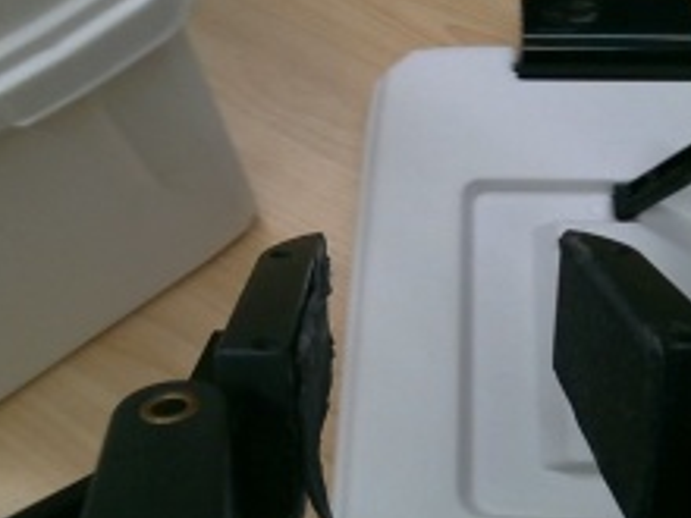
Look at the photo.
Prompt: Could you estimate how far the black latch at [610, 36] is from the camera in inches?
Response: The depth is 9.6 inches.

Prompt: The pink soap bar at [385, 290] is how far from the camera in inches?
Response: I don't see a pink soap bar.

Prompt: From this vantage point, how far off is the surface at [89, 111] in inches?
Response: Roughly 6.5 inches.

